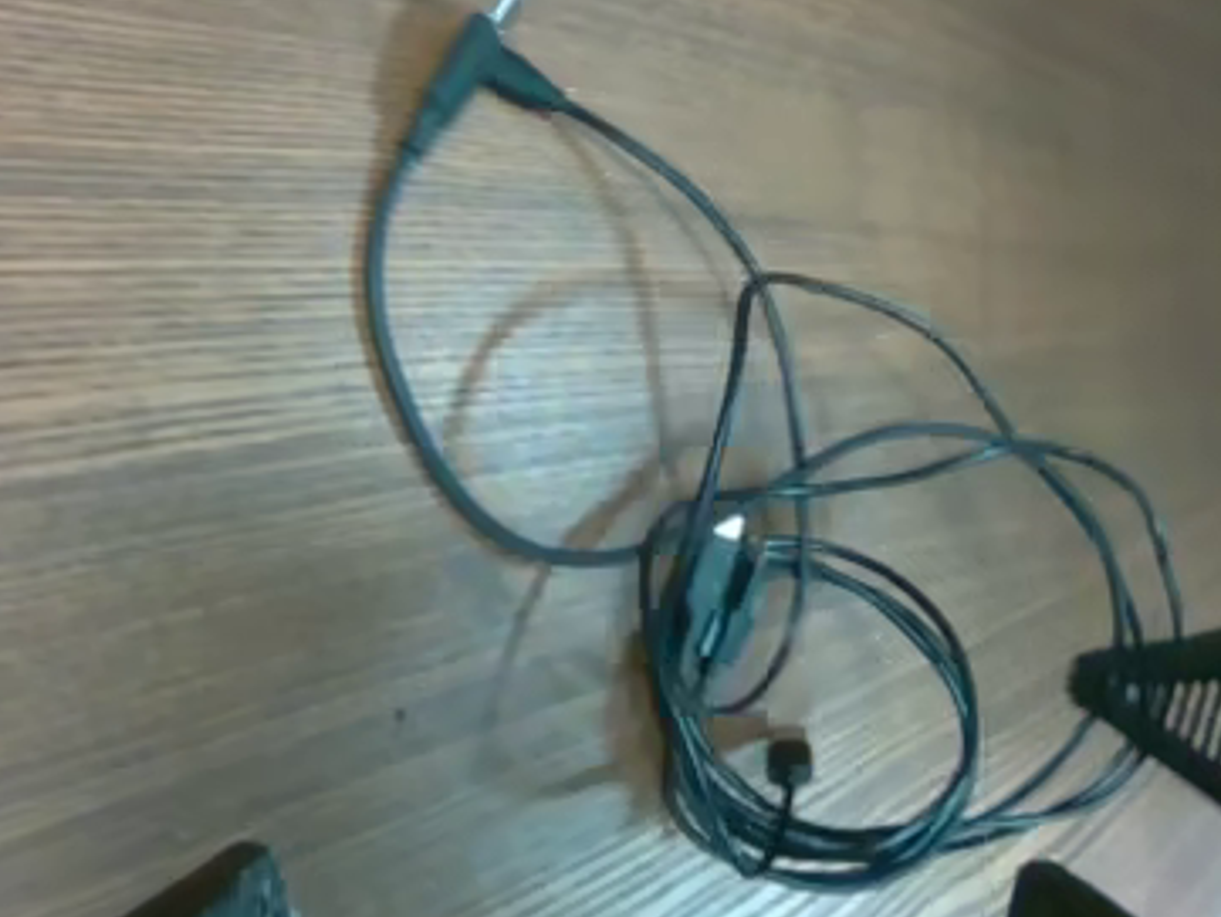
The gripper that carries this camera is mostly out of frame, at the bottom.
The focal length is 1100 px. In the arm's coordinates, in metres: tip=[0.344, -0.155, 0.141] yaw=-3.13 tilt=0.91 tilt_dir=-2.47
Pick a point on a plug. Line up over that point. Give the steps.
Plug: at (481, 62)
Where the gripper would land: (56, 718)
Error right in the image ≈ 0.091 m
Error up in the image ≈ 0.155 m
Image right, in the arm's axes = (cos(yaw), sin(yaw)) = (cos(-3.13), sin(-3.13)) = (-1.000, -0.012)
Image up, in the arm's axes = (-sin(yaw), cos(yaw)) = (0.012, -1.000)
Move = error right * image right + error up * image up = 0.091 * (-1.000, -0.012) + 0.155 * (0.012, -1.000) = (-0.089, -0.156) m
Goal = tip + move = (0.344, -0.155) + (-0.089, -0.156) = (0.255, -0.311) m
Length of the move = sqrt((-0.089)^2 + (-0.156)^2) = 0.180 m
Lined up before the move (within 0.02 m)? 0.180 >= 0.02, so no
